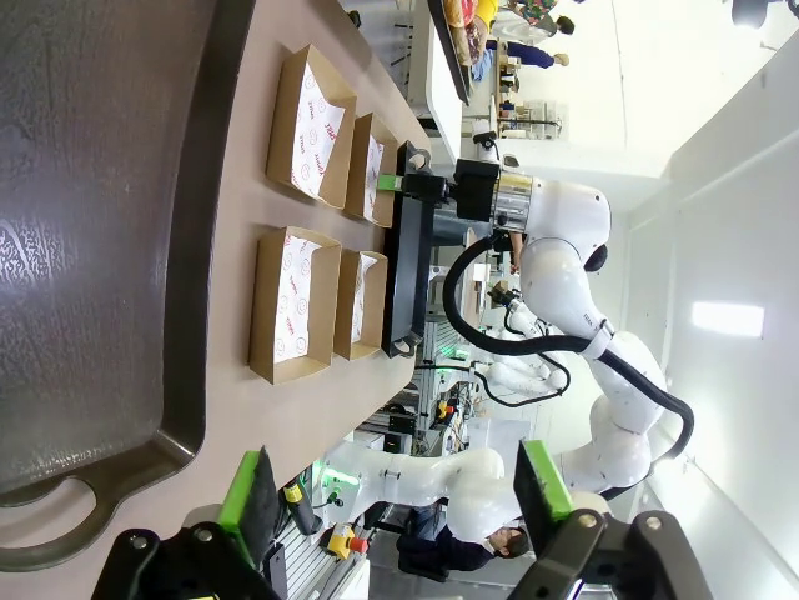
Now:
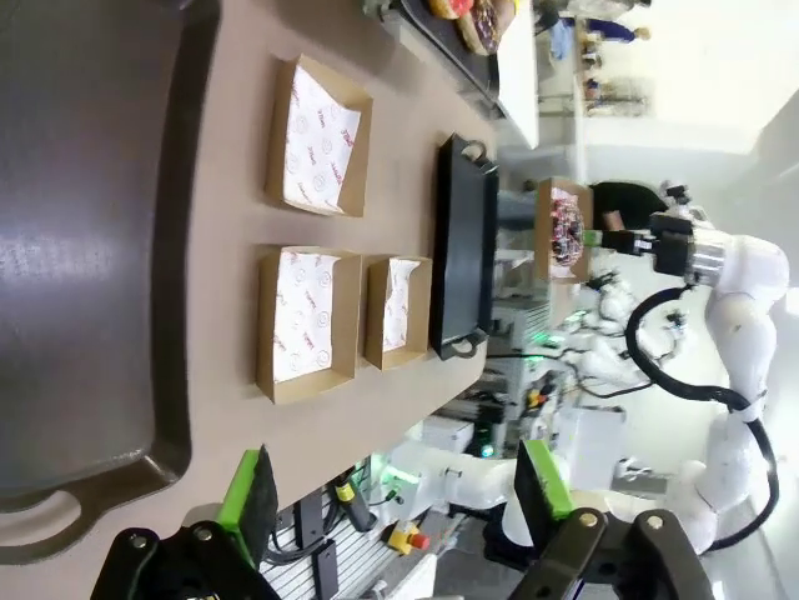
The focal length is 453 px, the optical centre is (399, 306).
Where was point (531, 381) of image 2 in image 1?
[440, 393]
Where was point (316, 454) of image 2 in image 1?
[292, 443]
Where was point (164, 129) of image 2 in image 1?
[196, 93]
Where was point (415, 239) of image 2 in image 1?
[370, 238]
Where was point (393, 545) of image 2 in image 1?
[332, 550]
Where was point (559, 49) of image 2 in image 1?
[479, 70]
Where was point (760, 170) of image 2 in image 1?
[668, 193]
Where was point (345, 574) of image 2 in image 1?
[291, 579]
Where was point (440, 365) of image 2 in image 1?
[387, 362]
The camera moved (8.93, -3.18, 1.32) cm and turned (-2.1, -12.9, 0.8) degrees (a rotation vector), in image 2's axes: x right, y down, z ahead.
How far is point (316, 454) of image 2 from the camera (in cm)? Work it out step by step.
Match in image 1: (292, 443)
Lens distortion: small
Corrected for the turn = (292, 443) rotated by (2.1, 12.9, -0.8) degrees = (398, 422)
Shift in x = 398 - 316 = 82 px
Pixels from centre = 398 - 399 = -1 px
Depth = (focal length * move right - pixels from centre * move ahead) / shift = (453 * 8.93 - (-1) * 1.32) / 82 = (4045.29 - (-1.32)) / 82 = 4046.61 / 82 = 49.3 cm
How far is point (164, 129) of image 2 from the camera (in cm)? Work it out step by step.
Match in image 1: (196, 93)
Lens distortion: too large to triangulate
Depth by eye ≈ 28.2 cm
